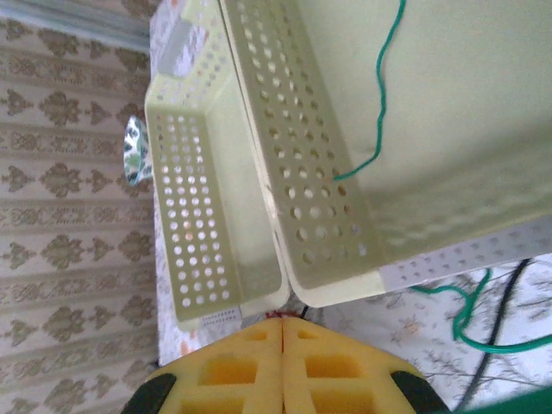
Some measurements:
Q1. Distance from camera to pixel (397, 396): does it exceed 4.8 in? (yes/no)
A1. no

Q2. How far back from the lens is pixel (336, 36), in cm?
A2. roughly 27.3 cm

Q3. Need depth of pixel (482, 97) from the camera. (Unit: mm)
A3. roughly 187 mm

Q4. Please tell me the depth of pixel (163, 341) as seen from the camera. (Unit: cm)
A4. roughly 65.4 cm

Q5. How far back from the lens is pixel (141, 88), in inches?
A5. roughly 29.7 in

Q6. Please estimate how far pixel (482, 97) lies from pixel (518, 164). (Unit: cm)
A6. roughly 4.3 cm

